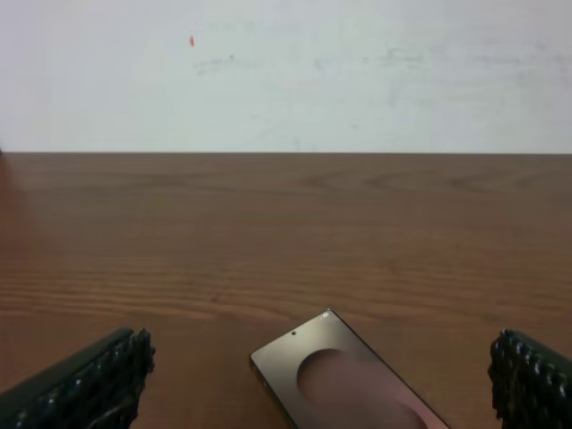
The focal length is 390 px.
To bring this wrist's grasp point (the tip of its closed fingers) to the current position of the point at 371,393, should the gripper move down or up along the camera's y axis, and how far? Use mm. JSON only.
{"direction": "down", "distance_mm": 85}

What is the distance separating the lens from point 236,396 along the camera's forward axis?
267mm

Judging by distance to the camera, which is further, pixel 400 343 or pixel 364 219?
pixel 364 219

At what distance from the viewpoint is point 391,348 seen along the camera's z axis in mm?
289

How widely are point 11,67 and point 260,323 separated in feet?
1.808

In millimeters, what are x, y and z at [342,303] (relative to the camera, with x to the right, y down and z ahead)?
(50, 77, 333)

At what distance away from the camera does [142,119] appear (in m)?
0.614

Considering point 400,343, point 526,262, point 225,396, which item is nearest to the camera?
point 225,396

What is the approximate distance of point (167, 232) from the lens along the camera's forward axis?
0.443 m

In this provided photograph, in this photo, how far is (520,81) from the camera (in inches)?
20.69

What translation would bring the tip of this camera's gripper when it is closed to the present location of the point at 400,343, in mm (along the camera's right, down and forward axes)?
(81, 66, 197)

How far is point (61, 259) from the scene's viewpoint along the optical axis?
1.357 ft

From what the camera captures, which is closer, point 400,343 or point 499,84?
point 400,343

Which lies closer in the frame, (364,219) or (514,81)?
(364,219)

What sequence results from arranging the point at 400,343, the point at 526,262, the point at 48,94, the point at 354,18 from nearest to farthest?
the point at 400,343
the point at 526,262
the point at 354,18
the point at 48,94

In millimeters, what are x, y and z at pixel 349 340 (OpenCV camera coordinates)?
(48, 95, 288)

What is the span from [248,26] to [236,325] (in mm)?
399

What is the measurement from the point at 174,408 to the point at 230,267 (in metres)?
0.145

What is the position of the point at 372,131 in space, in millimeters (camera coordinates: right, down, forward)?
(134, -127, 586)

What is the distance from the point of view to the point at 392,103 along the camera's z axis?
560 millimetres

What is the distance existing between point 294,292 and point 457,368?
0.479 ft

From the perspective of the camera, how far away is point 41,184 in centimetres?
56.7

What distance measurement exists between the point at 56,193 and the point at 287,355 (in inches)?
16.50

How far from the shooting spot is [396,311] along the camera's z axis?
0.320 metres

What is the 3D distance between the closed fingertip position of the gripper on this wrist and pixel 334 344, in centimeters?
20.3

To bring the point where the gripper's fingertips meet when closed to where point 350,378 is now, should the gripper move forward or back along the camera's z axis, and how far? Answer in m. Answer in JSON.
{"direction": "forward", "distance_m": 0.167}

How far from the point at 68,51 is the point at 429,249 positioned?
55.4 cm
